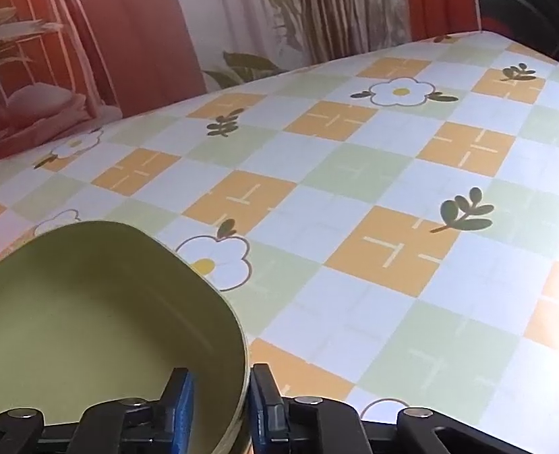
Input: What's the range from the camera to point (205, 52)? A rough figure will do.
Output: About 60 cm
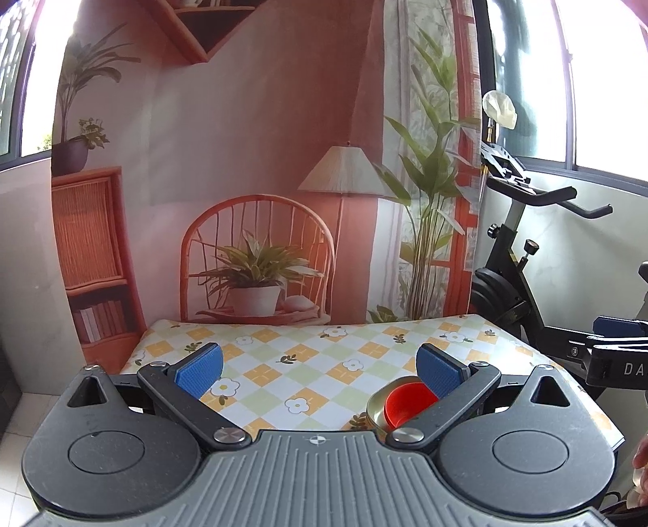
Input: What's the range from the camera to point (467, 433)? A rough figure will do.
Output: About 6 cm
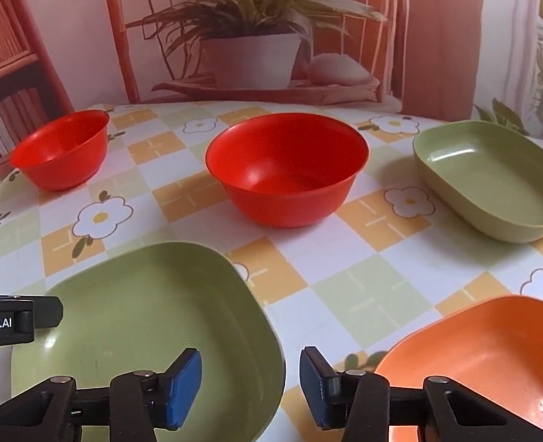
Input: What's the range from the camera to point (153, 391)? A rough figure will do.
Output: About 9 cm
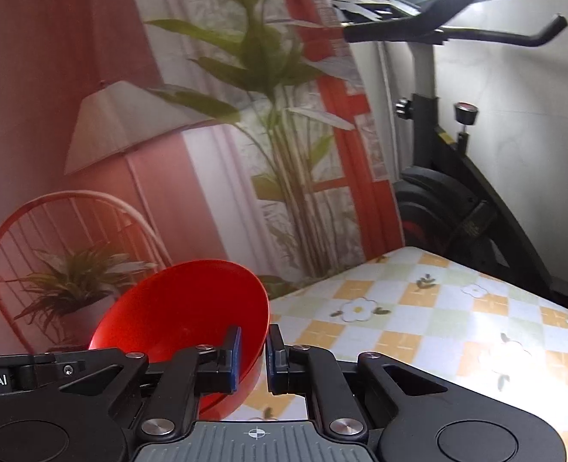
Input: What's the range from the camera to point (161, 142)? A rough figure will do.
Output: About 53 cm
